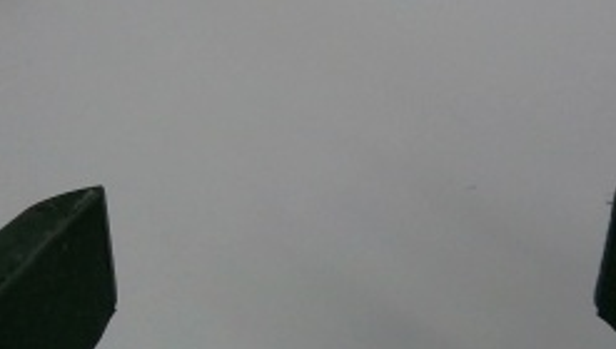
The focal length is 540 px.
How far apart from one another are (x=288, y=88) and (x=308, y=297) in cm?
13.1

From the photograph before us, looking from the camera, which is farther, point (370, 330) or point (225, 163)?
point (225, 163)

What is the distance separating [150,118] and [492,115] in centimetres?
18.3

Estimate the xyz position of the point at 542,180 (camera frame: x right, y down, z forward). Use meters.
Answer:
(0.111, 0.003, 0.256)

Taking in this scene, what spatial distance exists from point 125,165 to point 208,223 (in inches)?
2.31

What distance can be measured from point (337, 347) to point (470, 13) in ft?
0.784

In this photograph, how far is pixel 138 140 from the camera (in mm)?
283

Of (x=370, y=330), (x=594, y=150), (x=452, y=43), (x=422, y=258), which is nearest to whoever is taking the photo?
(x=370, y=330)

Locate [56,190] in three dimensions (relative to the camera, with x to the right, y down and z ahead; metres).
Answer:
(-0.123, 0.008, 0.263)

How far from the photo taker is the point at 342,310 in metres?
0.217

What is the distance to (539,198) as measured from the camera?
9.83 inches

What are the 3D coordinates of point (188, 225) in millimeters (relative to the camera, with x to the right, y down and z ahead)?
(-54, 23, 246)

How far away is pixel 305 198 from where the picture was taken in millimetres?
255

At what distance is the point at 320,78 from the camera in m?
0.311

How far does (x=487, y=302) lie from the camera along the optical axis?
21.6 cm

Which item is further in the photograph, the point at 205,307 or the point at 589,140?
the point at 589,140

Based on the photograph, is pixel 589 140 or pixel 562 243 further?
pixel 589 140

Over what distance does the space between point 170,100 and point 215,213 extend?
0.281 ft

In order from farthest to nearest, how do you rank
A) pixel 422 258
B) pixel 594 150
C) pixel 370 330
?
pixel 594 150, pixel 422 258, pixel 370 330

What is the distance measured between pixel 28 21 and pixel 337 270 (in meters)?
0.278

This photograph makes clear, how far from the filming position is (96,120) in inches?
11.56

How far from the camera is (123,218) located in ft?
0.822

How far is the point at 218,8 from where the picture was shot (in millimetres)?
362
